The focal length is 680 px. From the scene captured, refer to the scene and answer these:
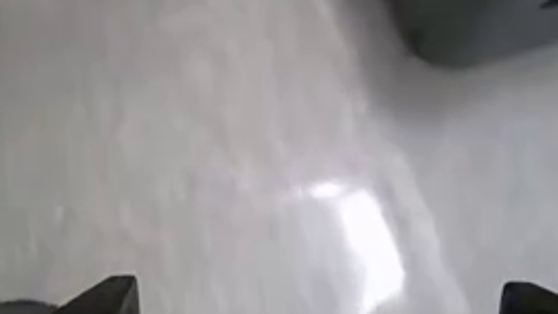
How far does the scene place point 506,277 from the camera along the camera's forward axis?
305 millimetres

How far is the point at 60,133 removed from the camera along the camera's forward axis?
0.314 meters

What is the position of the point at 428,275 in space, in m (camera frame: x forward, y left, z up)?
(0.303, -0.066, -0.053)

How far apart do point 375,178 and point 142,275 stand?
11.5cm

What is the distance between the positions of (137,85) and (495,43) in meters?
0.167

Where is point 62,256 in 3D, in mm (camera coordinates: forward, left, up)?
(294, 95, -44)

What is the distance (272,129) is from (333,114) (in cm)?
3.0

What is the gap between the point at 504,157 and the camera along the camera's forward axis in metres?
0.325

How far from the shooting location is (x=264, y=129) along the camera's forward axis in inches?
12.65

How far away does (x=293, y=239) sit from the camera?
304 mm

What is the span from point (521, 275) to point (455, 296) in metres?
0.032

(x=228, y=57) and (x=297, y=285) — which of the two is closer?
(x=297, y=285)

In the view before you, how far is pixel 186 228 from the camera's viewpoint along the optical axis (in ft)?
0.992

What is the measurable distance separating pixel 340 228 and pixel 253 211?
4.0 centimetres

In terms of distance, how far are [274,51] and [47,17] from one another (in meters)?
0.113

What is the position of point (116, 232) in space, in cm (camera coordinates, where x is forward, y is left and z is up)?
(30.0, 7.2, -3.4)

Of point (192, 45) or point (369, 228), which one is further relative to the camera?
point (192, 45)

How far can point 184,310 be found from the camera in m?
0.290

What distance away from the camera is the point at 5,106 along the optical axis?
317mm

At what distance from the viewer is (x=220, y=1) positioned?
0.343 metres

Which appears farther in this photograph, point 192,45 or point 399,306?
point 192,45
